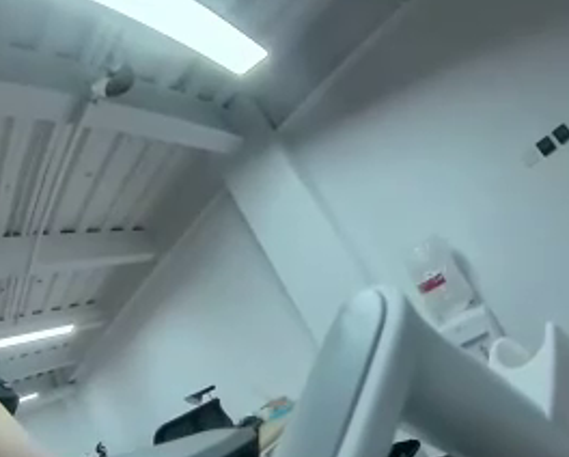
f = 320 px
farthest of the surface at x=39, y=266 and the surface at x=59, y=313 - the surface at x=59, y=313
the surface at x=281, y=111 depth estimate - 2.41 m
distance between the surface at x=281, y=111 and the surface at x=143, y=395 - 3.73 m
